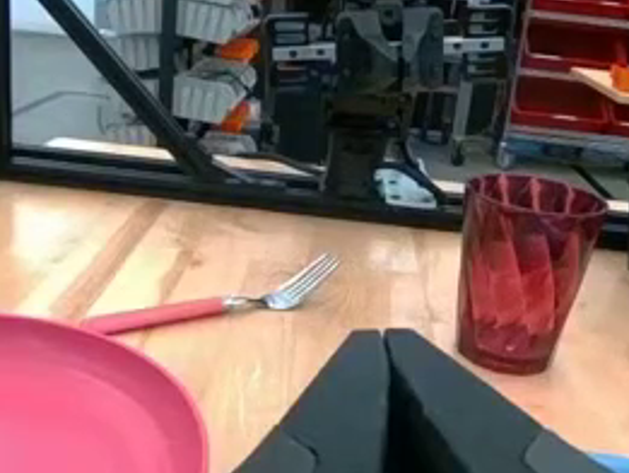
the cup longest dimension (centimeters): 12.6
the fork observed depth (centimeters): 57.1
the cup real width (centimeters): 7.2
